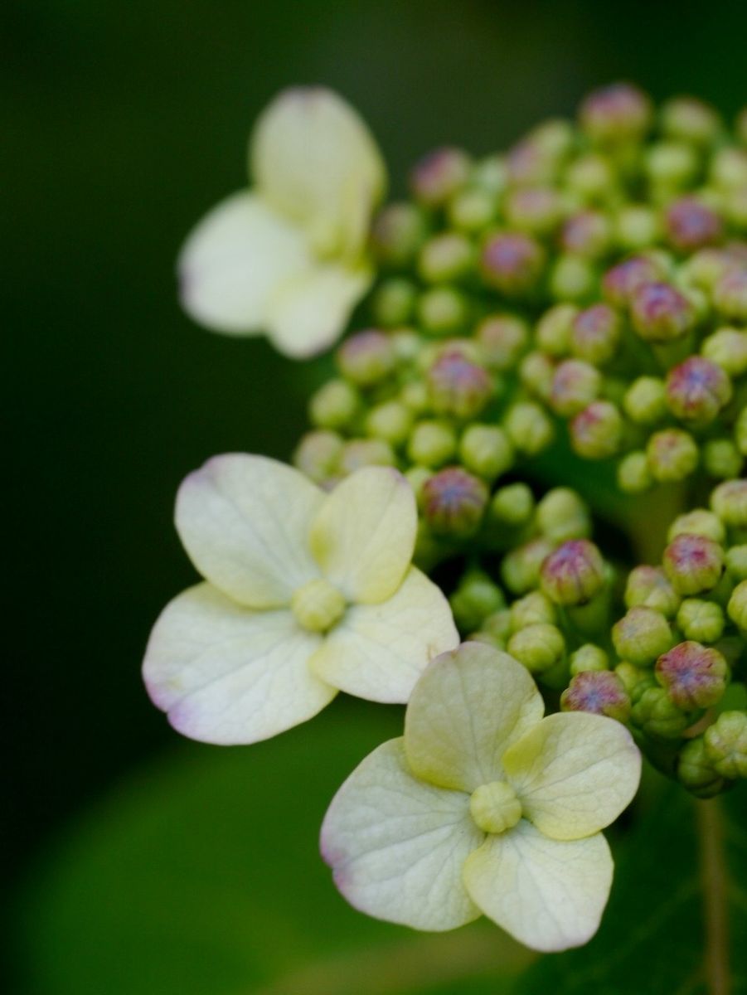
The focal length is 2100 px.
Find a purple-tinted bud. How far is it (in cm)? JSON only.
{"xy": [692, 675], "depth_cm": 15.5}
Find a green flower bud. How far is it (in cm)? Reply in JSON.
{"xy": [597, 696], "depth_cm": 15.6}
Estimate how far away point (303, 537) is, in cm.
17.4
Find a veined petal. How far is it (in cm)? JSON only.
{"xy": [230, 670], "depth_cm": 16.7}
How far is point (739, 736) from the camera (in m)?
0.153
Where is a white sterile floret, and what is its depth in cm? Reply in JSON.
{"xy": [486, 807], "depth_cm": 15.5}
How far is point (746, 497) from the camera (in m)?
0.165
